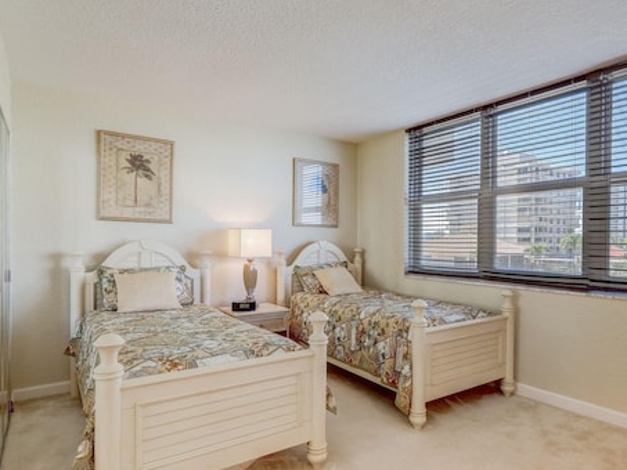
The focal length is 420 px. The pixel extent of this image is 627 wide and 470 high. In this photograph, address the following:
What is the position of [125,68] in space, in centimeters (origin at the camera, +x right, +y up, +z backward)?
(-128, 115, -304)

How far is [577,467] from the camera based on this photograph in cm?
206

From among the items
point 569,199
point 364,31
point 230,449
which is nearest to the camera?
point 230,449

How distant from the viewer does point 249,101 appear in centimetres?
360

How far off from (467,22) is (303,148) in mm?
2545

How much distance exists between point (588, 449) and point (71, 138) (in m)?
4.25

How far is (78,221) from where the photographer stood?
355 centimetres

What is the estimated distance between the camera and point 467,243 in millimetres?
3719

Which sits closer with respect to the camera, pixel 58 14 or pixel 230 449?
pixel 230 449

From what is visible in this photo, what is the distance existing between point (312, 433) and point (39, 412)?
208 centimetres

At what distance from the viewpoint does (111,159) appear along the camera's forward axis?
368 cm

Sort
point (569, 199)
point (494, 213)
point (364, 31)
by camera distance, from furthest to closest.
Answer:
point (494, 213)
point (569, 199)
point (364, 31)

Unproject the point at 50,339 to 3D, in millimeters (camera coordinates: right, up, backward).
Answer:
(-2040, -823, -3433)

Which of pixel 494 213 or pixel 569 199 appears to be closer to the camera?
pixel 569 199

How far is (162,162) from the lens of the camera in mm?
3864

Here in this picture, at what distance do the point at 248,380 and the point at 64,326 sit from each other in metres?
2.20

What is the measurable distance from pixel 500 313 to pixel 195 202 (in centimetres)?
286

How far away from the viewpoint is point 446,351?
2.81 m

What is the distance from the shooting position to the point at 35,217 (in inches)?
134

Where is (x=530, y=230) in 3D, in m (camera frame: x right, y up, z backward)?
(1.73, 0.04, -3.17)

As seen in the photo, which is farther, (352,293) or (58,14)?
(352,293)

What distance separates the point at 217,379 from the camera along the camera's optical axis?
6.39ft

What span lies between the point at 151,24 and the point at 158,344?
1.75 meters
